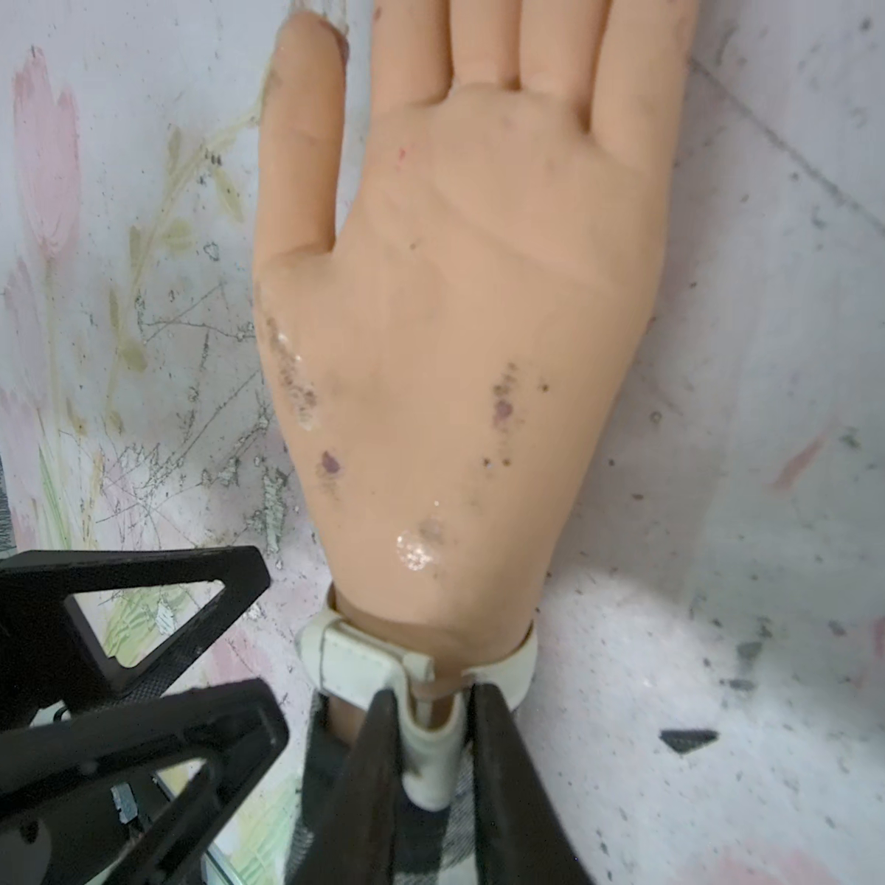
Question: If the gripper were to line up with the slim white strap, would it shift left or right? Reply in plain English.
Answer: Measured against the claw, the slim white strap lies left.

